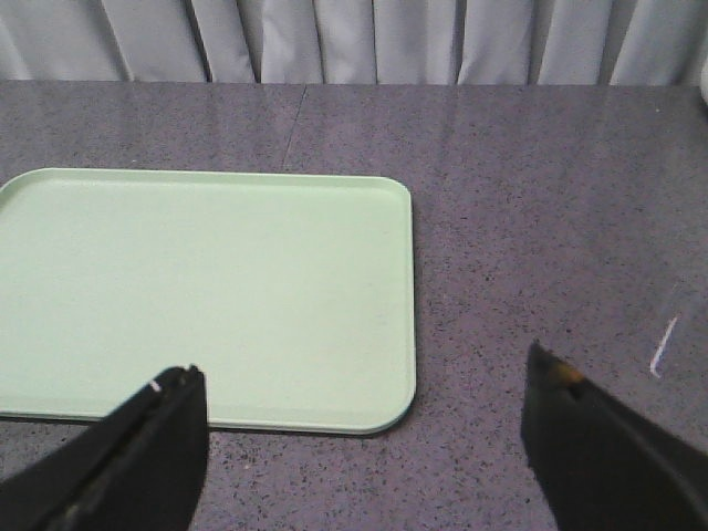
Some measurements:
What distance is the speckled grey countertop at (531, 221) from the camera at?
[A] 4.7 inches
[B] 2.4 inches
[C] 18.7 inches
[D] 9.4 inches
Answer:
C
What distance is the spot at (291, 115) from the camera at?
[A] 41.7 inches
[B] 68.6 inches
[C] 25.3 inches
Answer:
C
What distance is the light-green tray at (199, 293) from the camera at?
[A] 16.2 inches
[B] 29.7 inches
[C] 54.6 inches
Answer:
A
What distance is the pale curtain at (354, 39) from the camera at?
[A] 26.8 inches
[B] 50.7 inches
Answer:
A
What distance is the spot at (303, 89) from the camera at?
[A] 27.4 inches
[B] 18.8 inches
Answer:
A
